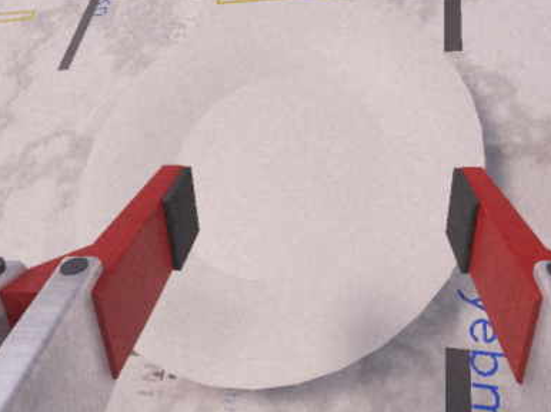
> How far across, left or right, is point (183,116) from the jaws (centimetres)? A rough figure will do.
8 cm left.
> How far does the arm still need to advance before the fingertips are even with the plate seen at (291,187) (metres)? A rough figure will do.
0.07 m.
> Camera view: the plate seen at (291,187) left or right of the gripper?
Left.
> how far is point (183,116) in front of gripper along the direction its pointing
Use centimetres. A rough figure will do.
12 cm.
